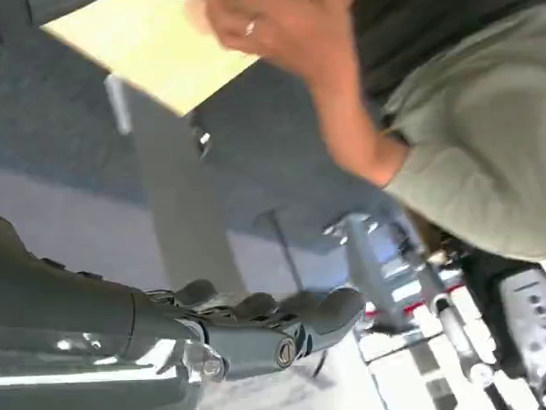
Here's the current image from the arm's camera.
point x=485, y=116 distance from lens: 0.712 metres
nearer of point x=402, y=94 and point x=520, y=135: point x=520, y=135
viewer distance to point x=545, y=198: 0.628 metres
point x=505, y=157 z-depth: 0.669 metres
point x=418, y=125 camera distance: 0.857 metres
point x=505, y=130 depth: 0.683 metres
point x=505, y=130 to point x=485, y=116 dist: 0.046 metres
